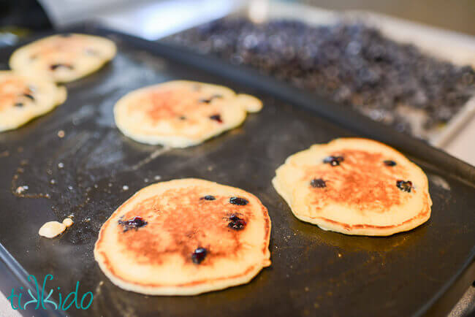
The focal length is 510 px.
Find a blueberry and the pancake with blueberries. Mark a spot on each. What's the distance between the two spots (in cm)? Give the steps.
Blueberry: pixel (133, 223), depth ≈ 29.5 cm
Pancake with blueberries: pixel (185, 238), depth ≈ 28.5 cm
Difference across the image ≈ 3.2 cm
Depth difference = 29.5 − 28.5 = 1.0 cm
Distance = √(difference across the image² + depth difference²) = √(3.2² + 1.0²) = 3.4 cm
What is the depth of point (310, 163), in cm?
34.1
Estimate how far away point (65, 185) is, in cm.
33.2
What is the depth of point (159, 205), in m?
0.31
